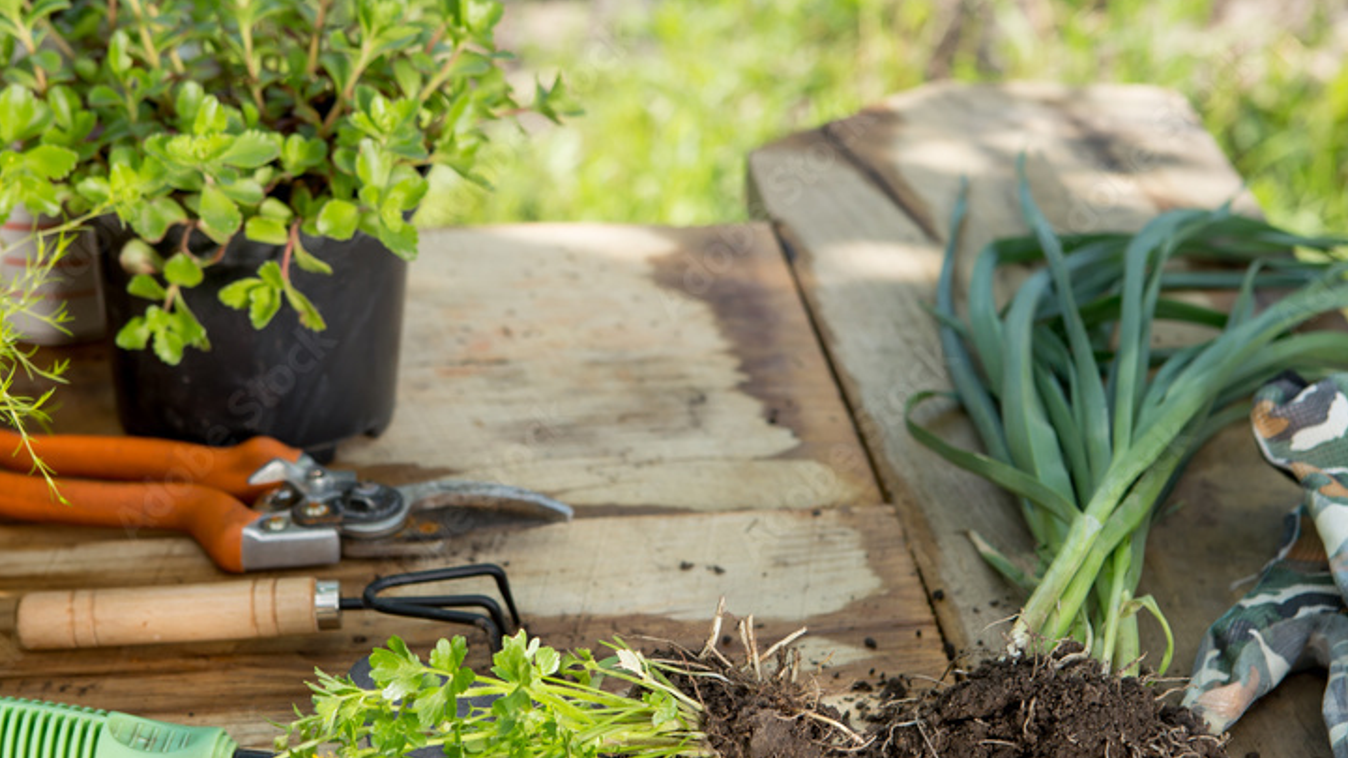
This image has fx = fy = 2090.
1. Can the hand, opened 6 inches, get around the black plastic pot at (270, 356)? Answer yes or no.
Yes.
